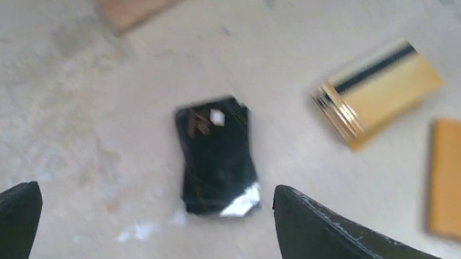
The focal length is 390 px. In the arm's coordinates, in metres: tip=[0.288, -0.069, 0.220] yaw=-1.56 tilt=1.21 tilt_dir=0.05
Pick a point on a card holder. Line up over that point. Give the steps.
Card holder: pixel (367, 94)
Going straight down, the gripper lands at: (189, 242)
Gap right in the picture ≈ 0.160 m
Gap up in the picture ≈ 0.121 m
Picture right, in the arm's axes = (cos(yaw), sin(yaw)) = (cos(-1.56), sin(-1.56)) = (0.011, -1.000)
Picture up, in the arm's axes = (-sin(yaw), cos(yaw)) = (1.000, 0.011)
Move = gap right × picture right + gap up × picture up = 0.160 × (0.011, -1.000) + 0.121 × (1.000, 0.011) = (0.123, -0.159) m
New position = tip + move = (0.288, -0.069) + (0.123, -0.159) = (0.411, -0.228) m
Length of the move = √(0.123² + (-0.159)²) = 0.201 m
Lined up to begin with (within 0.02 m)? 0.201 ≥ 0.02, so no
